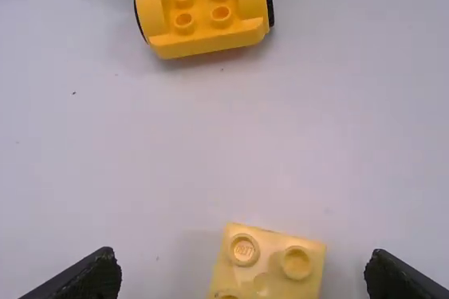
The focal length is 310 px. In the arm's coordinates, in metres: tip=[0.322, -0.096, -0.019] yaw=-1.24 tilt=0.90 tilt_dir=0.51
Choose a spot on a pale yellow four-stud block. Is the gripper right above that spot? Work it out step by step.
Pale yellow four-stud block: pixel (266, 285)
Going straight down, the gripper lands at: (241, 265)
Gap right in the picture ~ 0.008 m
Gap up in the picture ~ -0.006 m
Picture right, in the arm's axes = (cos(yaw), sin(yaw)) = (cos(-1.24), sin(-1.24)) = (0.325, -0.946)
Picture up, in the arm's axes = (-sin(yaw), cos(yaw)) = (0.946, 0.325)
Move = gap right * picture right + gap up * picture up = 0.008 * (0.325, -0.946) + (-0.006) * (0.946, 0.325) = (-0.003, -0.010) m
Target = tip + move = (0.322, -0.096) + (-0.003, -0.010) = (0.319, -0.106) m
Length of the move = sqrt((-0.003)**2 + (-0.010)**2) = 0.010 m
Lined up (within 0.02 m)? 0.010 < 0.02, so yes
